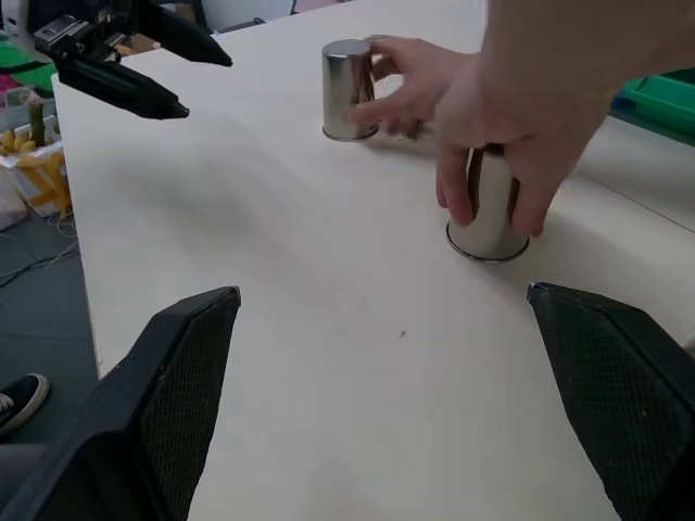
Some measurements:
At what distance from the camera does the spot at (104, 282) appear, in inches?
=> 11.7
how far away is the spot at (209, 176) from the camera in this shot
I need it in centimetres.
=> 38.8
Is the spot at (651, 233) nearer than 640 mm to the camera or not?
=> yes
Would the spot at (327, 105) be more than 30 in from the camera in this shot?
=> no
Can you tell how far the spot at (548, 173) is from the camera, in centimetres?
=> 21.6
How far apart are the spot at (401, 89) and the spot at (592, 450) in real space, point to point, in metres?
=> 0.336
